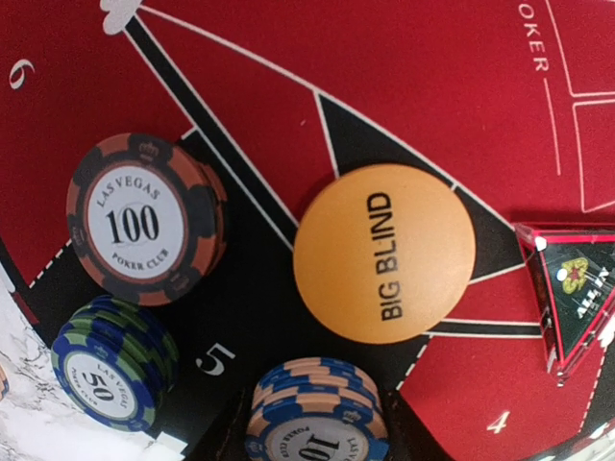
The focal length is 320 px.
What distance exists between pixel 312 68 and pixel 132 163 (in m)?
0.047

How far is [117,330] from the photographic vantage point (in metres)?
0.076

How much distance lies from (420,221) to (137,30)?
0.298 ft

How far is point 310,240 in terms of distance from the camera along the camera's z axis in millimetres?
78

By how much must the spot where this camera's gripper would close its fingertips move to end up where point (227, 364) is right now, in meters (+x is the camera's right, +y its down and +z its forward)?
(-0.028, -0.014, 0.000)

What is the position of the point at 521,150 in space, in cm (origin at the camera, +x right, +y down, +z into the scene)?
(5.8, -2.4, 7.6)

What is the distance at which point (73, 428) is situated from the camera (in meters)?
0.111

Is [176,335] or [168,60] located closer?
[168,60]

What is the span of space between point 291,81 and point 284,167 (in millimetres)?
21

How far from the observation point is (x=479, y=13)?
0.065m

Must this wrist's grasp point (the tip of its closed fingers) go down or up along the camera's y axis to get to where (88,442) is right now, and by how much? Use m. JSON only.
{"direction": "down", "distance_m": 0.050}

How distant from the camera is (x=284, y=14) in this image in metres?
0.067

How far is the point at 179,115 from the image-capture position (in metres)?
0.074

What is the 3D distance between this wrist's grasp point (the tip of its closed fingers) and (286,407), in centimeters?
2.5

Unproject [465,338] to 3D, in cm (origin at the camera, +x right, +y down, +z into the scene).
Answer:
(4.8, 3.2, 9.1)

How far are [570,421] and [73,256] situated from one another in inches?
8.75

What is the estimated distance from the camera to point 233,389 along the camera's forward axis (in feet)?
0.315

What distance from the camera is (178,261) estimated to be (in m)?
0.066

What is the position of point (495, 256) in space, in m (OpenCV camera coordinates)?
(0.053, 0.006, 0.084)

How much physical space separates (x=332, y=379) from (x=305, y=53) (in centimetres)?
8.2

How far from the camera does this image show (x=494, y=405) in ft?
0.330

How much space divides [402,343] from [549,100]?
3.34 inches

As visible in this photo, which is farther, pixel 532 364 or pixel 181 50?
pixel 532 364

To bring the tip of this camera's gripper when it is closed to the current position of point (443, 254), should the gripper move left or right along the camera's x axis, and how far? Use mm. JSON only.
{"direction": "right", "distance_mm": 33}
